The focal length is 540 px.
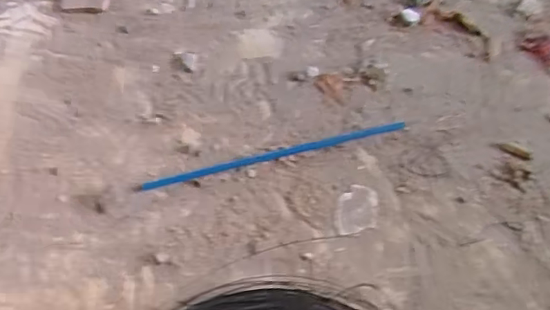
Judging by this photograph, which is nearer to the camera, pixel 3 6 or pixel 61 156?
pixel 61 156

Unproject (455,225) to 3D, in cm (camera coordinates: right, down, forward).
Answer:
(16.0, 6.3, 47.3)

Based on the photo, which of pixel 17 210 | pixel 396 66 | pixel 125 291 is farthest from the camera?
pixel 396 66

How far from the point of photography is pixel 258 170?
20.24 inches

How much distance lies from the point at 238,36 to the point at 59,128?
229 mm

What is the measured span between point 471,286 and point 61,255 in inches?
13.62

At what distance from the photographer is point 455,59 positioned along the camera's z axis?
606mm

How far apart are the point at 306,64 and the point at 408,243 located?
0.24m

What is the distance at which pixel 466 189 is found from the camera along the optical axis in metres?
0.50

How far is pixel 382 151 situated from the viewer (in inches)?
20.68

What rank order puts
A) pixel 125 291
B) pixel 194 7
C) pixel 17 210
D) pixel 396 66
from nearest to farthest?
pixel 125 291 < pixel 17 210 < pixel 396 66 < pixel 194 7

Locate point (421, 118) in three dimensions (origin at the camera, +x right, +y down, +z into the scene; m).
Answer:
(0.149, -0.037, 0.546)

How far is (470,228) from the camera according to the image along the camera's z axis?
47.2 centimetres

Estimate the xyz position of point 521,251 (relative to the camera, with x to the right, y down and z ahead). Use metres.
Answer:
(0.210, 0.082, 0.456)

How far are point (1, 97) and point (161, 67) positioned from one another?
0.560 feet

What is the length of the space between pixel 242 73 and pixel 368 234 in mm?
237

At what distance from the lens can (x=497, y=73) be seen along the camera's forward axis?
588 millimetres

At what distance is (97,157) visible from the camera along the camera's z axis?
52.8 centimetres

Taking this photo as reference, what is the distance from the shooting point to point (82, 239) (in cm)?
47.2

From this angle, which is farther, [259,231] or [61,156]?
[61,156]

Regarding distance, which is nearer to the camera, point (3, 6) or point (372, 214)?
point (372, 214)

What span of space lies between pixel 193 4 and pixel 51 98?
0.698ft

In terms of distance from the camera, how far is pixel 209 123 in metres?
0.56
